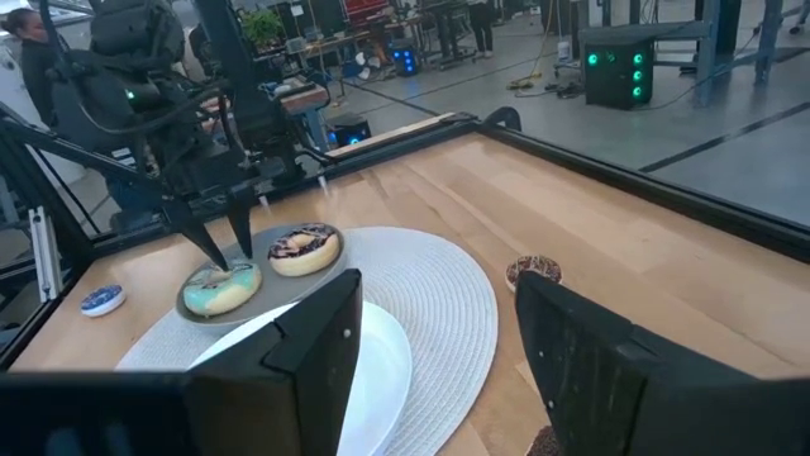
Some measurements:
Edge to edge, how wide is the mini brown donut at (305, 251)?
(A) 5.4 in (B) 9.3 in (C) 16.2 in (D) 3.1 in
D
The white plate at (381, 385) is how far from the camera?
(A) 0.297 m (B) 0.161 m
A
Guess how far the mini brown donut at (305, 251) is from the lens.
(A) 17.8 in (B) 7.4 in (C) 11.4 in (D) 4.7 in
A
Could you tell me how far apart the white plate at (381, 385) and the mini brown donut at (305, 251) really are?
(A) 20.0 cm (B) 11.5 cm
A
